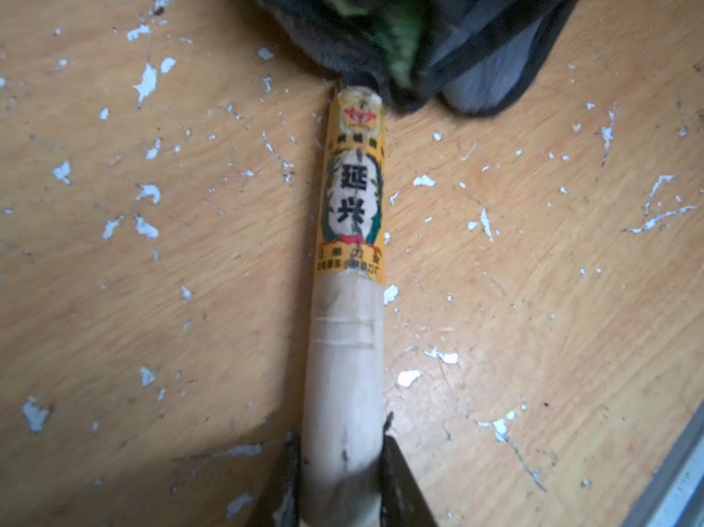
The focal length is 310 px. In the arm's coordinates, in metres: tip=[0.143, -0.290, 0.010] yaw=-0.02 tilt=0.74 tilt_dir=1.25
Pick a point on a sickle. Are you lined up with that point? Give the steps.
Sickle: pixel (348, 360)
Going straight down, the gripper lands at: (334, 451)
Gap right in the image ≈ 0.000 m
Gap up in the image ≈ 0.025 m
Image right, in the arm's axes = (cos(yaw), sin(yaw)) = (cos(-0.02), sin(-0.02)) = (1.000, -0.020)
Image up, in the arm's axes = (-sin(yaw), cos(yaw)) = (0.020, 1.000)
Move = gap right × image right + gap up × image up = 0.000 × (1.000, -0.020) + 0.025 × (0.020, 1.000) = (0.001, 0.025) m
Goal = tip + move = (0.143, -0.290) + (0.001, 0.025) = (0.144, -0.265) m
Length of the move = √(0.001² + 0.025²) = 0.025 m
Lined up (within 0.02 m)? 0.025 ≥ 0.02, so no
